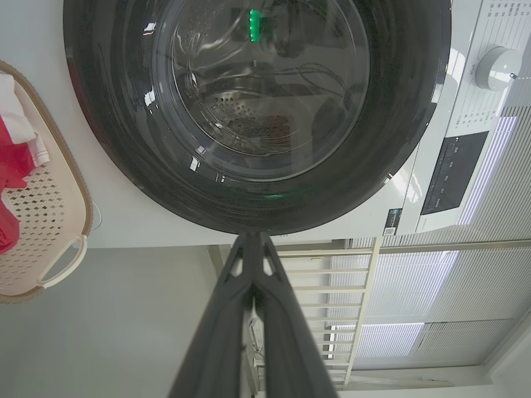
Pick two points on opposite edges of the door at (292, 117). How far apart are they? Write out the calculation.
Actual size ≈ 47.7 cm
Opposite edges: (86, 117), (431, 117)
Size in the image = 431 - 86 = 345 px
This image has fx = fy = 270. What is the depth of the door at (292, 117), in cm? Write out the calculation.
Depth = focal length × actual size / size in the image = 270 × 47.7 / 345 = 37.3 cm
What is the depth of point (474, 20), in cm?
32.9
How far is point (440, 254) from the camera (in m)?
1.931
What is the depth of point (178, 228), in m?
0.540
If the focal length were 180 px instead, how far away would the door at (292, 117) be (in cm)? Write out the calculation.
Depth = focal length × actual size / size in the image = 180 × 47.7 / 345 = 24.9 cm
